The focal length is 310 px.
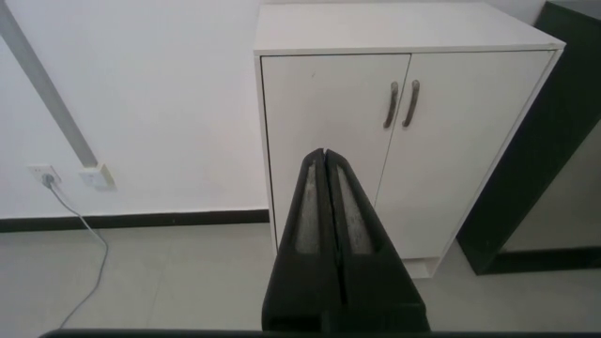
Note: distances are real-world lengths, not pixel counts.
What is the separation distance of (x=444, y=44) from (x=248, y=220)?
84.9 centimetres

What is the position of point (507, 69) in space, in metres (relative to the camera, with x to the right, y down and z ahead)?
(0.349, -0.173, 0.511)

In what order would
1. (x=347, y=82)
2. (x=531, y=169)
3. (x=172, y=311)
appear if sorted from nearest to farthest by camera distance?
(x=347, y=82), (x=531, y=169), (x=172, y=311)

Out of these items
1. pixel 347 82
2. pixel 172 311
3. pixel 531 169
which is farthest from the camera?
pixel 172 311

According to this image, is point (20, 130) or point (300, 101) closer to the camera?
point (300, 101)

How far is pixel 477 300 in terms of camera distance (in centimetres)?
95.1

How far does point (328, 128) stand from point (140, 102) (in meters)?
0.54

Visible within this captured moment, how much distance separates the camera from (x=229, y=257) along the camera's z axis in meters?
1.04

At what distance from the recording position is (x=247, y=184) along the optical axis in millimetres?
1017

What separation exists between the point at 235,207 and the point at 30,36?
69.1 cm

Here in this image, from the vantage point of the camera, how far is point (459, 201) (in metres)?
0.73

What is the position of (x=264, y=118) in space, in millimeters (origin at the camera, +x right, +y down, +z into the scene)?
(-58, -92, 521)

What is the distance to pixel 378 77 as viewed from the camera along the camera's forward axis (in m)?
0.50

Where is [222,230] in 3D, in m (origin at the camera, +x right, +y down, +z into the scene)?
(-0.275, 0.205, 1.113)

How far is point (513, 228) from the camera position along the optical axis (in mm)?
808

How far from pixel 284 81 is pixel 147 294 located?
2.698ft

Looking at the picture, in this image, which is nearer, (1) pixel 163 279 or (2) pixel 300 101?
(2) pixel 300 101

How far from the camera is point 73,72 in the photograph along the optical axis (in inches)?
29.25

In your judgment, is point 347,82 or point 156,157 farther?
point 156,157

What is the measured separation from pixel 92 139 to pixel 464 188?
981mm

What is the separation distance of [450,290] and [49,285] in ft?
4.16

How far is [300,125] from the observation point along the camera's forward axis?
54.5 centimetres

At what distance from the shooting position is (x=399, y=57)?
480mm
